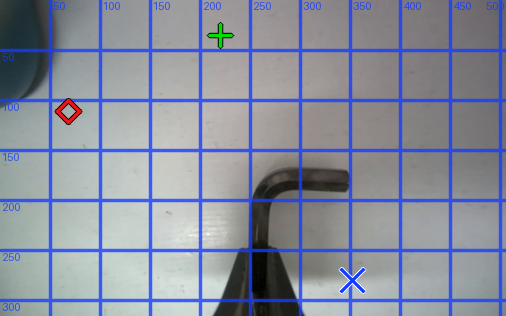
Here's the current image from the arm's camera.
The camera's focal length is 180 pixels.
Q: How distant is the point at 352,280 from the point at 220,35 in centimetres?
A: Approx. 14.7cm.
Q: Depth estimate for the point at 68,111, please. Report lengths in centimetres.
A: Approx. 10.0cm.
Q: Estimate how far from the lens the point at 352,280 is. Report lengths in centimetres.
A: Approx. 10.4cm.
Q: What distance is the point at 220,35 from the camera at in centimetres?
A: Approx. 9.2cm.
